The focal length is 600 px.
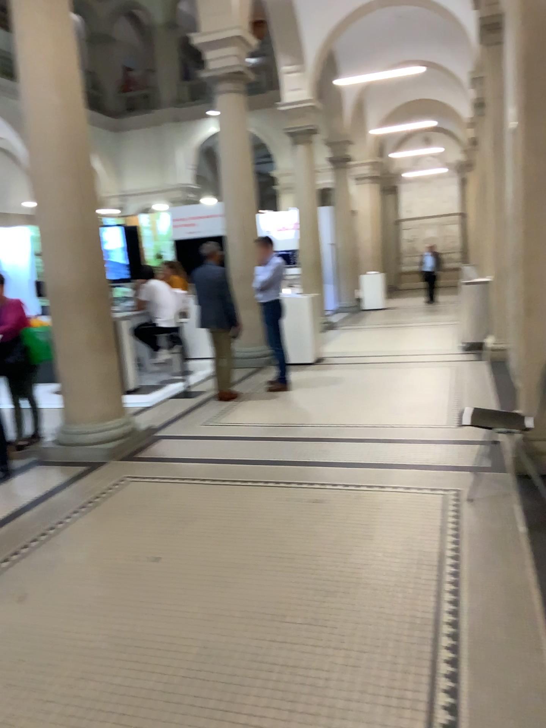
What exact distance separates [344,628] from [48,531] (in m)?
2.01

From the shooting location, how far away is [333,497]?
3840 millimetres

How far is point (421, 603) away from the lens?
259 cm

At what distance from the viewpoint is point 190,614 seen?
2.65 meters

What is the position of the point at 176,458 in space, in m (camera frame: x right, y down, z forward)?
(-0.79, 0.77, 4.84)

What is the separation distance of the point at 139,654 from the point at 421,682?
1095 millimetres

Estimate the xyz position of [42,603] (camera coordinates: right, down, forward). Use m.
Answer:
(-1.09, 1.14, 2.85)

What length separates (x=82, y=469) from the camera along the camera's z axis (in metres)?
4.70

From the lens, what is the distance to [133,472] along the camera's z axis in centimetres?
455

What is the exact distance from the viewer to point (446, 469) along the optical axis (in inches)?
164

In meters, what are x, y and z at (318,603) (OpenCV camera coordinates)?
(0.20, 1.06, 2.65)

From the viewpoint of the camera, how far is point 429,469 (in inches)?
165

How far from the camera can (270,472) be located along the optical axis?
14.5 ft

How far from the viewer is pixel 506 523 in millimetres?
3254

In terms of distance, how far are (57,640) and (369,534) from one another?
1.63 meters

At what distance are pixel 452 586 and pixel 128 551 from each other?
1.70m

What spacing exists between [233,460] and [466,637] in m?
2.61
